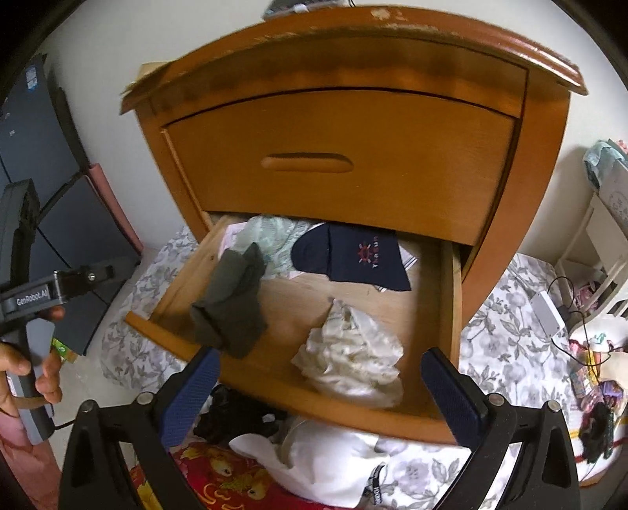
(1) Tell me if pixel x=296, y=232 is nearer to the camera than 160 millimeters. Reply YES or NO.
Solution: NO
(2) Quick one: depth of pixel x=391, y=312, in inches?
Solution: 11.7
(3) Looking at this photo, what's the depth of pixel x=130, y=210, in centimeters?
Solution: 113.6
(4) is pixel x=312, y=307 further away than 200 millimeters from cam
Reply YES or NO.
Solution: YES
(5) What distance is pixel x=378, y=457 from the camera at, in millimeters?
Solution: 288
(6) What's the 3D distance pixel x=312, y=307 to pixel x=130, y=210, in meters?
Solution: 1.497
